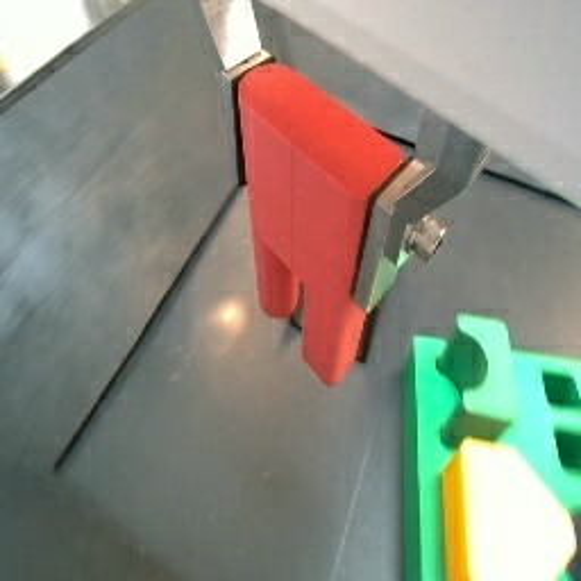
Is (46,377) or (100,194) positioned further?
(100,194)

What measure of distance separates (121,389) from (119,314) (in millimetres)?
58

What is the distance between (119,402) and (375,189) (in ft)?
1.082

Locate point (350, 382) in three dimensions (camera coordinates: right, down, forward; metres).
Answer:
(0.067, 0.067, 0.357)

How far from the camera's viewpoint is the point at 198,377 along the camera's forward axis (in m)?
0.365

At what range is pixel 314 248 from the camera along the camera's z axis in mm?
139

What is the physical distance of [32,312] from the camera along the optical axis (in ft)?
1.062

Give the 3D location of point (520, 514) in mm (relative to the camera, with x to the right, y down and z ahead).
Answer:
(138, 97, 205)

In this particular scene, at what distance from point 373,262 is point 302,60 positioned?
0.528 m

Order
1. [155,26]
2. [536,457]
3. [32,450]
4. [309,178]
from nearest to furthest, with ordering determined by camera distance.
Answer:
[309,178]
[536,457]
[32,450]
[155,26]

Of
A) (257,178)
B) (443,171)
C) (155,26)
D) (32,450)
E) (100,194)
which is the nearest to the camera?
(443,171)

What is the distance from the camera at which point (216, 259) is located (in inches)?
17.21

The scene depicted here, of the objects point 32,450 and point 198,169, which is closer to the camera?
point 32,450

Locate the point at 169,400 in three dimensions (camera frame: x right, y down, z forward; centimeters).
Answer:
(-11.5, 8.1, 35.4)

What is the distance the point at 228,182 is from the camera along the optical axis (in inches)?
18.84

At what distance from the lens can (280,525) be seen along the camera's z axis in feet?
0.981

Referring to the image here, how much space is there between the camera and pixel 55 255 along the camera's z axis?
0.341 m

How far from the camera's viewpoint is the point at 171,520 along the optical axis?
30.3cm

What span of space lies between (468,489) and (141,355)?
31.4 cm

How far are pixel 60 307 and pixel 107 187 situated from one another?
10.8 centimetres

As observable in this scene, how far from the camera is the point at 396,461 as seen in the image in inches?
12.58

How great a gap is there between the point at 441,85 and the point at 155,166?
0.403 m

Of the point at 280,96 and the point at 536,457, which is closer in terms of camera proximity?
the point at 280,96
